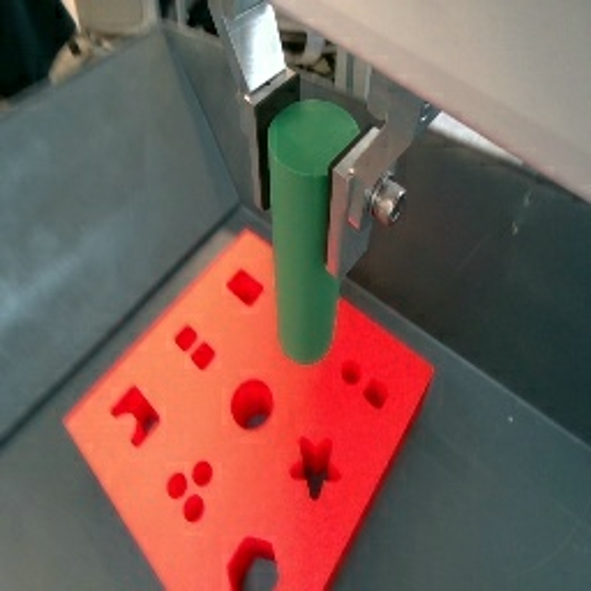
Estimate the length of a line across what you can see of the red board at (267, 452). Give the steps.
Real size ≈ 23.3 cm
Opposite edges: (129, 349), (358, 520)
Size in pixels = √((358 - 129)² + (520 - 349)²) = 286 px
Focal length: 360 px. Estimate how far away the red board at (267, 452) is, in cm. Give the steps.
Distance = focal length · real size / size in pixels = 360 · 23.3 / 286 = 29.3 cm
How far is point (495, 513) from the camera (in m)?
0.295
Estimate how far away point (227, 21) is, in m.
0.114
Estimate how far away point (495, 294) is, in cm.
32.4
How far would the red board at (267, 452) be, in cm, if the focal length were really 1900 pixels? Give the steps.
Distance = focal length · real size / size in pixels = 1900 · 23.3 / 286 = 154.8 cm
